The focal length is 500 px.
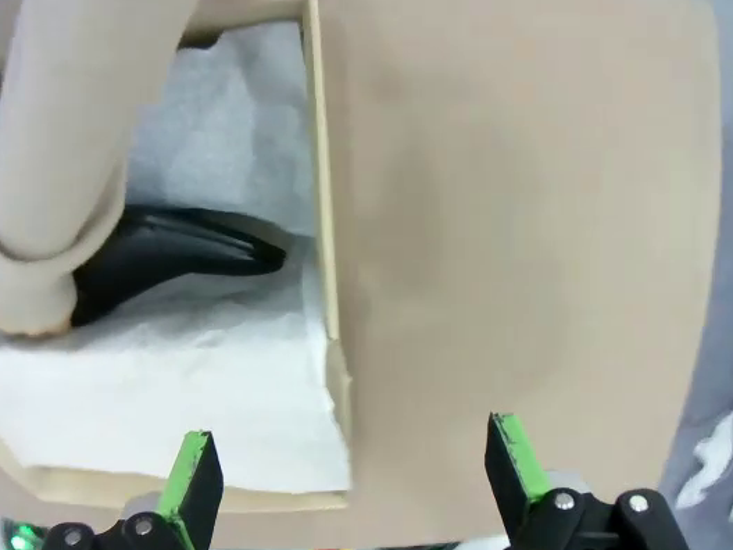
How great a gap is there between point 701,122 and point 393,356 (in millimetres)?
393

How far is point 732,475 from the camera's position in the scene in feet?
5.450

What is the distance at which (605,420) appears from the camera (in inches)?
19.45

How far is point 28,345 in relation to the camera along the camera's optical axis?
305mm

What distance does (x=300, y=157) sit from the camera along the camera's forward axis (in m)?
0.341

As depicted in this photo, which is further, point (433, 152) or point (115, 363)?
point (433, 152)

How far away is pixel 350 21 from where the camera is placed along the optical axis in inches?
14.68

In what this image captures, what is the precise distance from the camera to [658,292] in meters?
0.461

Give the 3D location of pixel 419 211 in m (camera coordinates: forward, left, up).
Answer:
(0.417, -0.045, 0.053)

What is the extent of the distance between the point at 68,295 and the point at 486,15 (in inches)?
15.32

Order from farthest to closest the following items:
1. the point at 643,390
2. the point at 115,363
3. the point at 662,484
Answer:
the point at 662,484
the point at 643,390
the point at 115,363

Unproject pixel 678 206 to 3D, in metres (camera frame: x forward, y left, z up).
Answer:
(0.439, -0.314, 0.069)

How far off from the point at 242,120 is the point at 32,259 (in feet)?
0.538

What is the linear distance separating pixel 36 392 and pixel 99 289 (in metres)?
0.097

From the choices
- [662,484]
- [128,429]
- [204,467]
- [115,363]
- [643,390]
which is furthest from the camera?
[662,484]

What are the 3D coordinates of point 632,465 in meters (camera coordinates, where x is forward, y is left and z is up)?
(0.518, -0.320, -0.229)

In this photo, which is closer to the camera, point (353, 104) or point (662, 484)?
point (353, 104)

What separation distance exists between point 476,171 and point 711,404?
69.52 inches

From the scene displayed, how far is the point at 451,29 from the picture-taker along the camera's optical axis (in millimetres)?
381

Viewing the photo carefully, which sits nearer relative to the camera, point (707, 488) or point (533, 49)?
point (533, 49)

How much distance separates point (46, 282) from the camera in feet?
0.856

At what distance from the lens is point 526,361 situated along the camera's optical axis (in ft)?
1.522

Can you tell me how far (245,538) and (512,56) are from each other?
0.551 meters
